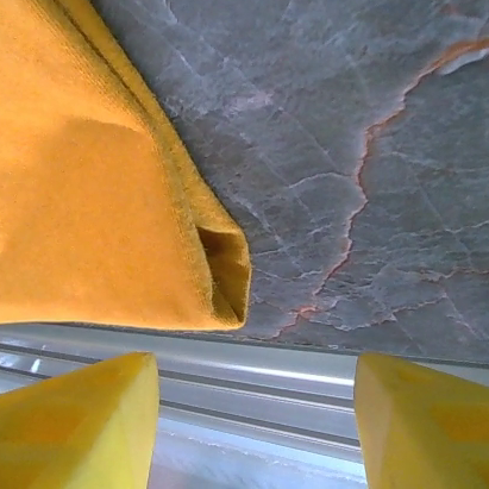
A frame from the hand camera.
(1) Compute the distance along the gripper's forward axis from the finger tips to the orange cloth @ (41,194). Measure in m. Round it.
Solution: About 0.05 metres
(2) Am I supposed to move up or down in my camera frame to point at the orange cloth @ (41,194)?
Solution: Up
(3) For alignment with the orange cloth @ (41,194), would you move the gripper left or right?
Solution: Left
